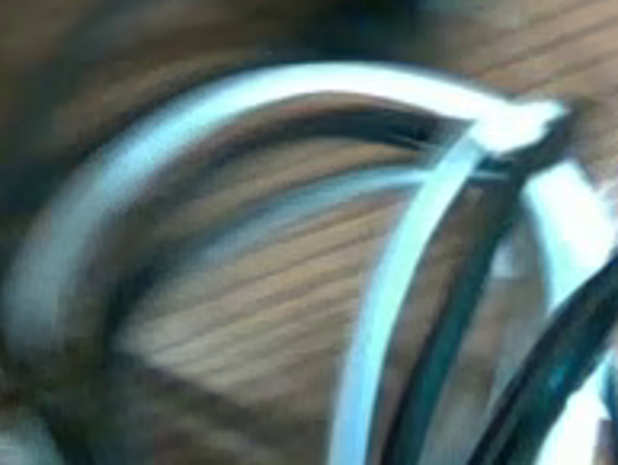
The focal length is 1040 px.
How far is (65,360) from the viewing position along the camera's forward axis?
137mm

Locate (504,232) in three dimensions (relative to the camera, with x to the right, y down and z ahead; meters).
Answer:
(0.032, 0.000, 0.167)

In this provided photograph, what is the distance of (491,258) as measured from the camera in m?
0.16

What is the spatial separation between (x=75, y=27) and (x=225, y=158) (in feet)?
0.09

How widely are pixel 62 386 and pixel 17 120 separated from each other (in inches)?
1.35

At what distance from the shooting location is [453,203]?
0.16 m

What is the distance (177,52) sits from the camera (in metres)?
0.14

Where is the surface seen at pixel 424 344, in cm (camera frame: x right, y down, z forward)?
(1.8, 1.7, 15.8)

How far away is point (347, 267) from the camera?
0.15 meters

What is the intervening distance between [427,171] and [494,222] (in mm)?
13

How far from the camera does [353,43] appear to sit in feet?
0.50

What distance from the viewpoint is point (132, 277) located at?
14.0cm

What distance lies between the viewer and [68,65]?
0.13 meters

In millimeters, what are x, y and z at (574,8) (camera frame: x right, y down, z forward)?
(44, -36, 171)

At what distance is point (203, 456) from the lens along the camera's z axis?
0.15 meters
